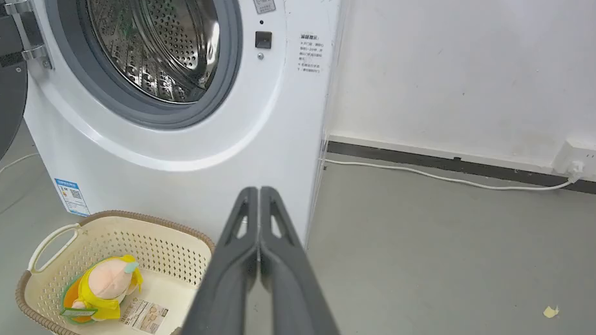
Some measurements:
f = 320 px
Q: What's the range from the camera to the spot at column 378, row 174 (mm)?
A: 1036mm
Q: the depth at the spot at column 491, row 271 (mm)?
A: 752mm
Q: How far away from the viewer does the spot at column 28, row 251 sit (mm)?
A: 655mm
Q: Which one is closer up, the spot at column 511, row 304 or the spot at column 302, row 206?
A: the spot at column 302, row 206
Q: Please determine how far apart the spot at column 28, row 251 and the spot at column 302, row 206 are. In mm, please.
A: 664mm
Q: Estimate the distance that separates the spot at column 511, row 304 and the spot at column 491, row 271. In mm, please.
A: 82mm
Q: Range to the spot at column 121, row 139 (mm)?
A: 577mm
